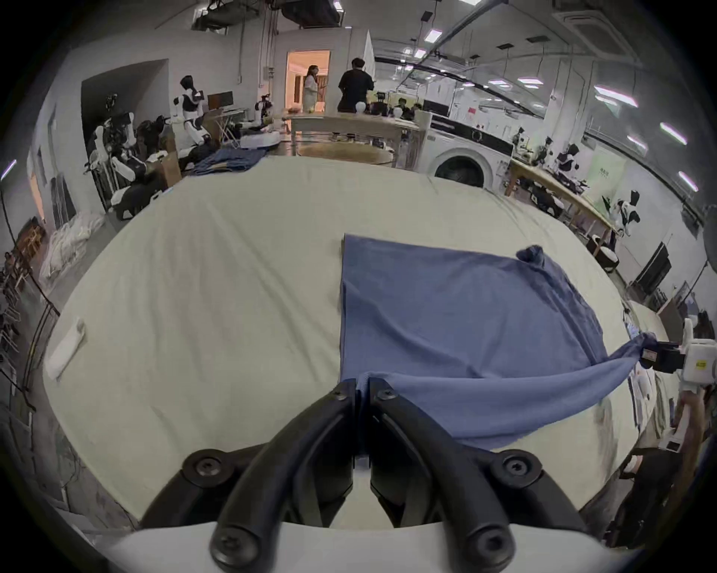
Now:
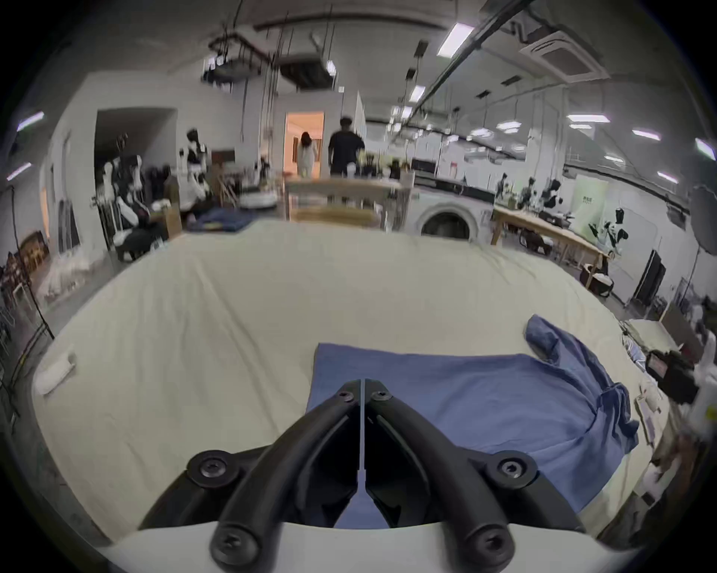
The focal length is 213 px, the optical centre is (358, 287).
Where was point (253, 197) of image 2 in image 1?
[254, 138]
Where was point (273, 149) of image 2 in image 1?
[274, 88]
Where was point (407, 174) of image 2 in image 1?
[422, 116]
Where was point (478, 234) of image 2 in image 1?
[493, 183]
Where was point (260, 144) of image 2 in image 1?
[260, 84]
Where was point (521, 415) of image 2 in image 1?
[534, 359]
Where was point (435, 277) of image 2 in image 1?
[454, 217]
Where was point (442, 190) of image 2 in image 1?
[458, 135]
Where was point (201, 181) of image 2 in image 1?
[198, 127]
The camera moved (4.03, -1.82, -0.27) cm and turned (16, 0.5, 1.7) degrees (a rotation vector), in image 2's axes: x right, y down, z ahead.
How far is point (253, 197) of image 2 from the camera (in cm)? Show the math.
Same point in image 1: (254, 138)
Lens distortion: too large to triangulate
Depth by eye ≈ 310.9 cm
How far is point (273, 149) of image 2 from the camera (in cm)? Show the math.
Same point in image 1: (274, 88)
Lens distortion: too large to triangulate
Depth by eye ≈ 494.4 cm
